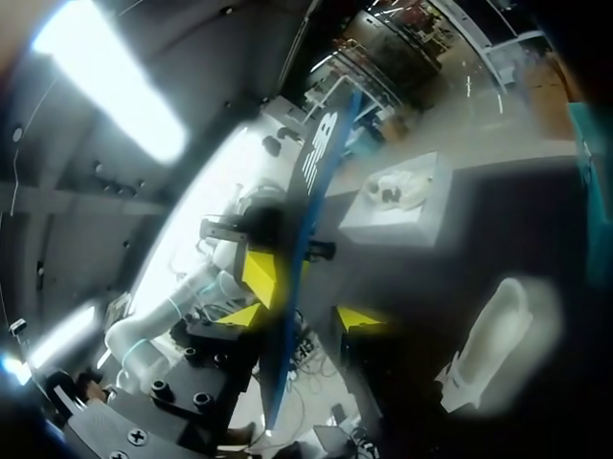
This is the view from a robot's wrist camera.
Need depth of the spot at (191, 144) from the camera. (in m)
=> It's about 3.89 m away.
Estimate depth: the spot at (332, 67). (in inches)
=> 97 in.
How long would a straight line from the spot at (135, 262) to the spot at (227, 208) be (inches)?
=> I'd say 161 in.
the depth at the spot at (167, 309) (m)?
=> It's about 0.46 m away.
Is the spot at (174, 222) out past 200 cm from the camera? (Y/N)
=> Y
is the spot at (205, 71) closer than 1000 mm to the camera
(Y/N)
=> N
